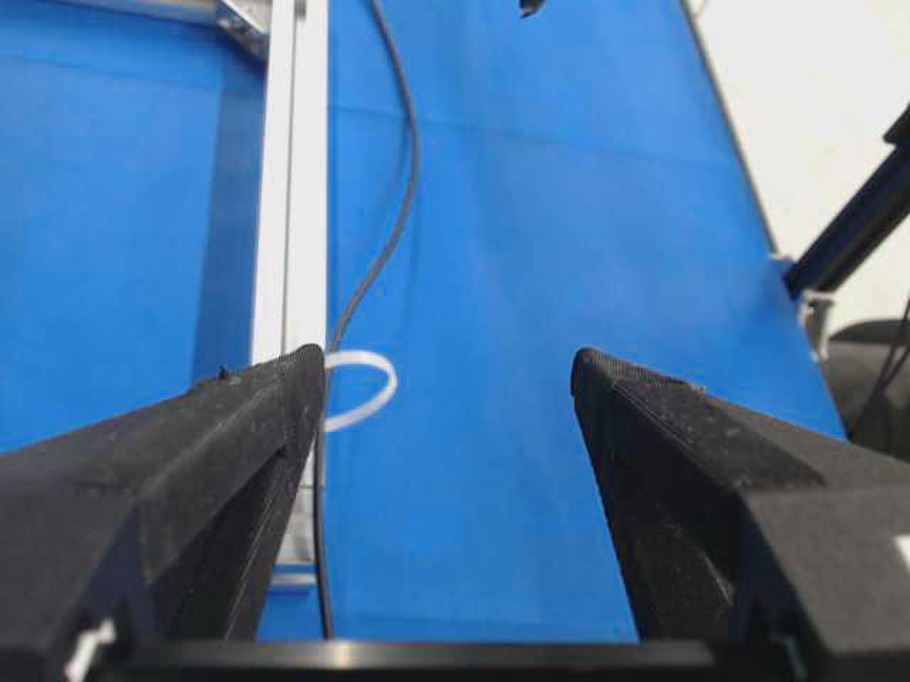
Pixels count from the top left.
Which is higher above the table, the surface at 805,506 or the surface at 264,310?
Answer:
It's the surface at 805,506.
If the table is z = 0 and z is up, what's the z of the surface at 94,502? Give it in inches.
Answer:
It's 10.4 inches up.
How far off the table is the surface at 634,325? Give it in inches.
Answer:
It's 0.0 inches up.
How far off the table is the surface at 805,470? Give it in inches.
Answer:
It's 10.8 inches up.
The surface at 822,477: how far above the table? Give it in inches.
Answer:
Its height is 10.9 inches.
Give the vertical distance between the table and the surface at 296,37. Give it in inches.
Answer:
Its height is 1.1 inches.
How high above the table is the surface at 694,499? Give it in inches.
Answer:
It's 10.5 inches up.
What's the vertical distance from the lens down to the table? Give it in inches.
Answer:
It's 13.0 inches up.
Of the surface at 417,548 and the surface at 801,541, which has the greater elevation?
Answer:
The surface at 801,541 is higher.
